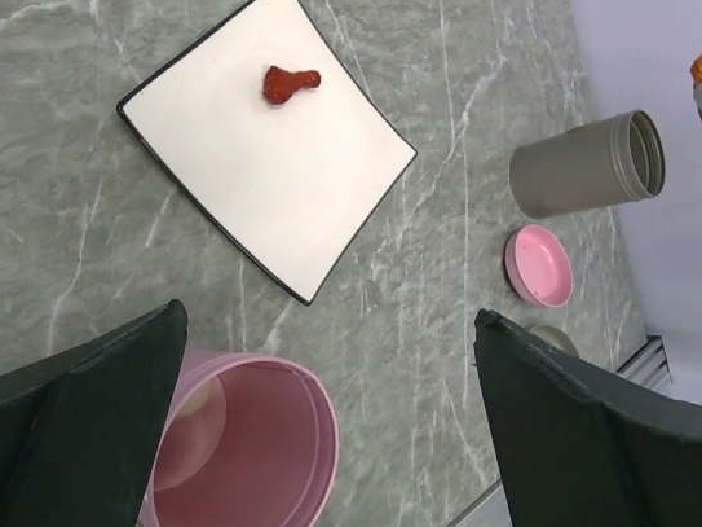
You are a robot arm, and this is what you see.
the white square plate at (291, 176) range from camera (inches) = 17.8
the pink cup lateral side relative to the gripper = left
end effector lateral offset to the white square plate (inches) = 1.9 left
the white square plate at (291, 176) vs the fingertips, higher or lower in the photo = higher
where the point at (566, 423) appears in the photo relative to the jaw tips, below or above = below
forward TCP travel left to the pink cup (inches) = 0.8
